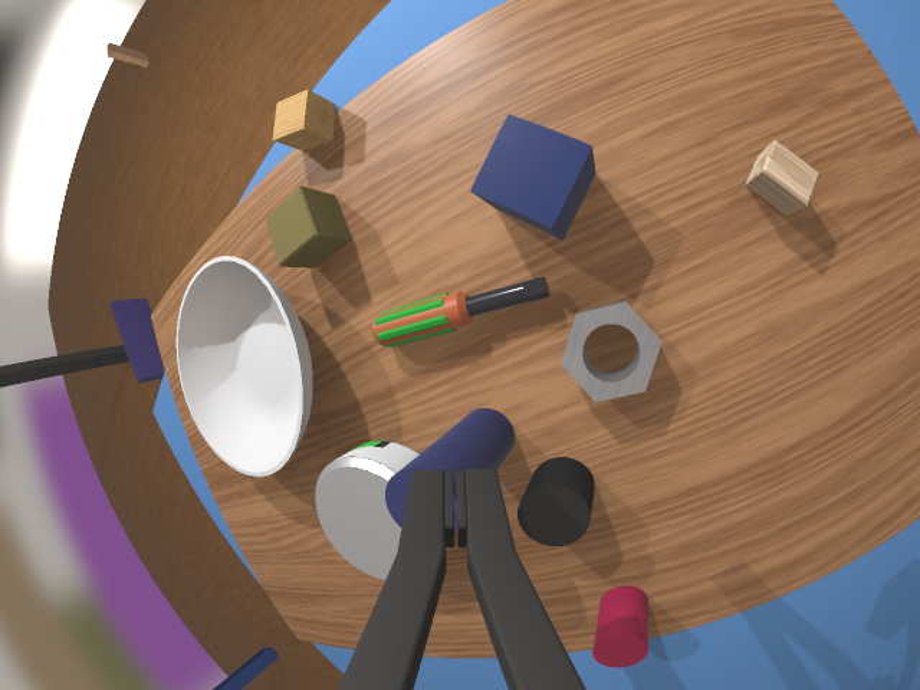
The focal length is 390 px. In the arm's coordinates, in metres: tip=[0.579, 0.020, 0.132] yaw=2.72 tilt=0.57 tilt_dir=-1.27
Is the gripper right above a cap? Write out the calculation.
Cap: pixel (558, 502)
Going straight down, the gripper lands at: (534, 386)
Gap right in the image ~ 0.019 m
Gap up in the image ~ -0.044 m
Image right, in the arm's axes = (cos(yaw), sin(yaw)) = (cos(2.72), sin(2.72)) = (-0.912, 0.409)
Image up, in the arm's axes = (-sin(yaw), cos(yaw)) = (-0.409, -0.912)
Move = gap right * image right + gap up * image up = 0.019 * (-0.912, 0.409) + (-0.044) * (-0.409, -0.912) = (0.001, 0.048) m
Target = tip + move = (0.579, 0.020) + (0.001, 0.048) = (0.580, 0.068) m
Length of the move = sqrt(0.001**2 + 0.048**2) = 0.048 m
Lined up (within 0.02 m)? 0.048 >= 0.02, so no
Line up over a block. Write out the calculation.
Block: pixel (536, 176)
Going straight down, the gripper lands at: (534, 386)
Gap right in the image ~ 0.009 m
Gap up in the image ~ 0.093 m
Image right, in the arm's axes = (cos(yaw), sin(yaw)) = (cos(2.72), sin(2.72)) = (-0.912, 0.409)
Image up, in the arm's axes = (-sin(yaw), cos(yaw)) = (-0.409, -0.912)
Move = gap right * image right + gap up * image up = 0.009 * (-0.912, 0.409) + 0.093 * (-0.409, -0.912) = (-0.046, -0.081) m
Target = tip + move = (0.579, 0.020) + (-0.046, -0.081) = (0.533, -0.061) m
Length of the move = sqrt((-0.046)**2 + (-0.081)**2) = 0.093 m
Lined up before the move (within 0.02 m)? 0.093 >= 0.02, so no
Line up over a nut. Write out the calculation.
Nut: pixel (618, 378)
Going straight down, the gripper lands at: (534, 386)
Gap right in the image ~ 0.040 m
Gap up in the image ~ 0.010 m
Image right, in the arm's axes = (cos(yaw), sin(yaw)) = (cos(2.72), sin(2.72)) = (-0.912, 0.409)
Image up, in the arm's axes = (-sin(yaw), cos(yaw)) = (-0.409, -0.912)
Move = gap right * image right + gap up * image up = 0.040 * (-0.912, 0.409) + 0.010 * (-0.409, -0.912) = (-0.041, 0.007) m
Target = tip + move = (0.579, 0.020) + (-0.041, 0.007) = (0.538, 0.027) m
Length of the move = sqrt((-0.041)**2 + 0.007**2) = 0.042 m
Lined up before the move (within 0.02 m)? 0.042 >= 0.02, so no
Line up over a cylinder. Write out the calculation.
Cylinder: pixel (454, 453)
Going straight down, the gripper lands at: (534, 386)
Gap right in the image ~ -0.019 m
Gap up in the image ~ -0.013 m
Image right, in the arm's axes = (cos(yaw), sin(yaw)) = (cos(2.72), sin(2.72)) = (-0.912, 0.409)
Image up, in the arm's axes = (-sin(yaw), cos(yaw)) = (-0.409, -0.912)
Move = gap right * image right + gap up * image up = -0.019 * (-0.912, 0.409) + (-0.013) * (-0.409, -0.912) = (0.023, 0.004) m
Target = tip + move = (0.579, 0.020) + (0.023, 0.004) = (0.602, 0.024) m
Length of the move = sqrt(0.023**2 + 0.004**2) = 0.023 m
Lined up before the move (within 0.02 m)? 0.023 >= 0.02, so no
